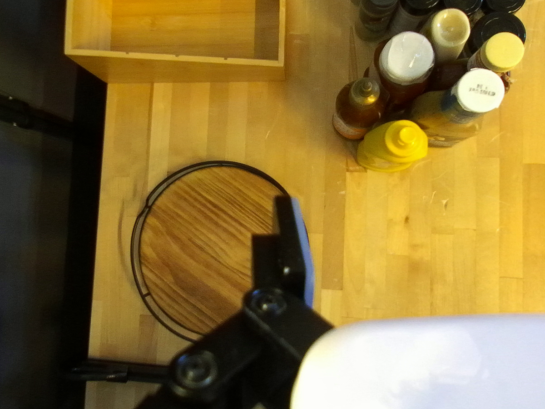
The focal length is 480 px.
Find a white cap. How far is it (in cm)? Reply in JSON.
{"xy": [405, 61], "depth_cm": 51.1}
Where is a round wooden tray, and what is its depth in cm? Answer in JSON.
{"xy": [208, 208], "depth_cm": 65.4}
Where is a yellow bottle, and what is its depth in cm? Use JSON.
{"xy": [393, 145], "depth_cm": 51.7}
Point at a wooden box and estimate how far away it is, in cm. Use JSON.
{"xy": [175, 15], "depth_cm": 70.1}
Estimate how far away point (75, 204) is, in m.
0.916
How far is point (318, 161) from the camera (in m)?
0.663
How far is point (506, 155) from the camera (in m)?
0.628
